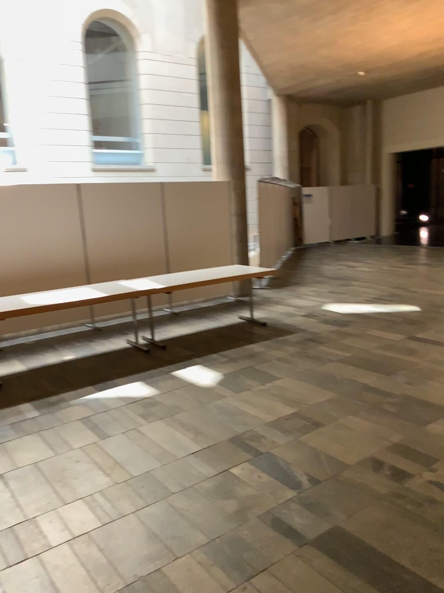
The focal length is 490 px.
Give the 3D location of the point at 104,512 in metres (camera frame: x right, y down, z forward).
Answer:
(-0.62, 1.17, 2.59)

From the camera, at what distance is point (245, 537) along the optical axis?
2.33 metres

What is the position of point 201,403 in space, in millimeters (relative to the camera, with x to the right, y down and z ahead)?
(-159, 906, 3947)

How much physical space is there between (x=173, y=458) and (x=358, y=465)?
113cm

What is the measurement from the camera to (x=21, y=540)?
2406 millimetres

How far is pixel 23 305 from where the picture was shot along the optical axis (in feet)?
15.2

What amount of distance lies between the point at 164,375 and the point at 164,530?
2313 mm

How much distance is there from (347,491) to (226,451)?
0.82 metres

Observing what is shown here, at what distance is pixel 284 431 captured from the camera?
3367 millimetres

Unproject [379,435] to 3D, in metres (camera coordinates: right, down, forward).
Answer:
(1.04, 0.95, 3.22)

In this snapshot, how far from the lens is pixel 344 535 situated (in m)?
2.30

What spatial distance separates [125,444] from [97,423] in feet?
1.48

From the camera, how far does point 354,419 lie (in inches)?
137

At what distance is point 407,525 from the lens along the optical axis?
2.35 metres

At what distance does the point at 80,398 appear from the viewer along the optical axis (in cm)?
420

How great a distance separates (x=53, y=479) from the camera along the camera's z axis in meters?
2.94
